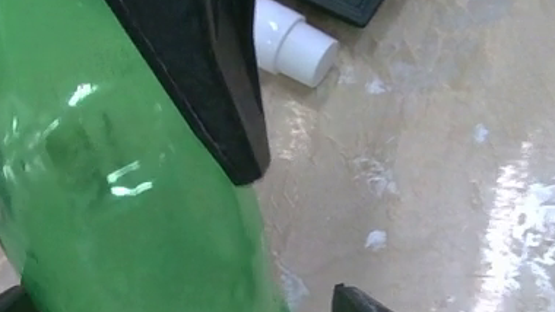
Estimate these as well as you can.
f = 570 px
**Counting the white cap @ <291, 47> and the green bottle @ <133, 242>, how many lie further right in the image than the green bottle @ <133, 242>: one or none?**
one

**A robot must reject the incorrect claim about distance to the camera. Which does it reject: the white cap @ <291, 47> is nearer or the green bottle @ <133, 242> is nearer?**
the white cap is nearer

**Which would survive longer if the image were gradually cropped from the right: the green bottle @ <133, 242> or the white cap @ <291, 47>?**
the green bottle

